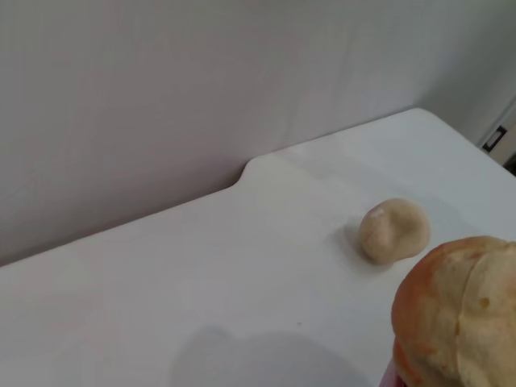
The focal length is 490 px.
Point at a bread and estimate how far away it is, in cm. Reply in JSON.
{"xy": [395, 229], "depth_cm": 43.1}
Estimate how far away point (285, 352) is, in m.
0.342
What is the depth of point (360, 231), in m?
0.443
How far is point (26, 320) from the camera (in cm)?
29.7
